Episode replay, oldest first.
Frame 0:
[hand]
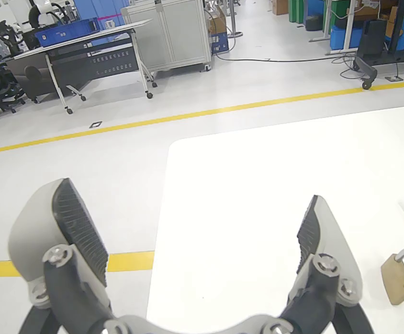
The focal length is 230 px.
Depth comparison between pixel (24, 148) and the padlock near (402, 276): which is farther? Pixel (24, 148).
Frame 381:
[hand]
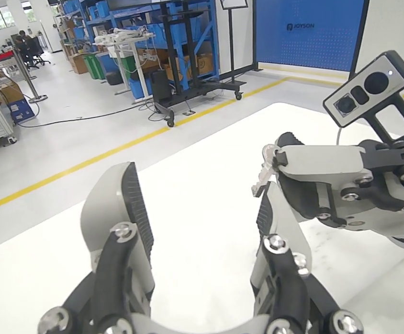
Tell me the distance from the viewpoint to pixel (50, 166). 2.00m.
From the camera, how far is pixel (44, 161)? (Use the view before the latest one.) 2.02m.
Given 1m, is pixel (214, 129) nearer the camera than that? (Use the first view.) No.
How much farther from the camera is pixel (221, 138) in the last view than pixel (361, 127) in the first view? 0.16m.
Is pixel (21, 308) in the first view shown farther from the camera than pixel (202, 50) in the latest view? No.
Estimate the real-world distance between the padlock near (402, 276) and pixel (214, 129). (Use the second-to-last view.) 1.76m.
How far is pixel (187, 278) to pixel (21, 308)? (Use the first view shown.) 1.22m.
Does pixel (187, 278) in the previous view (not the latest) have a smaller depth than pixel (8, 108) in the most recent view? Yes.
